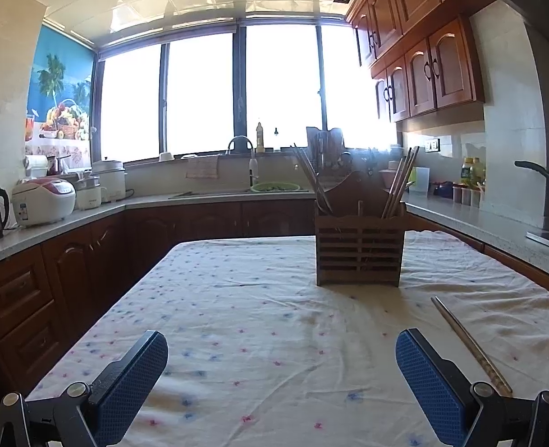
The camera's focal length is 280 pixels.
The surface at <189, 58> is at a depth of 2.0 metres.
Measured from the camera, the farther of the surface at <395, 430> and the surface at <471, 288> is the surface at <471, 288>.
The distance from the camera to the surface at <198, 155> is 2.1 metres.
